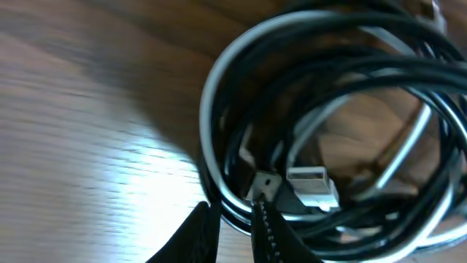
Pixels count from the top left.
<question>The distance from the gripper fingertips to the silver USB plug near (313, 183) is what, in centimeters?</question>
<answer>Approximately 3.6 cm</answer>
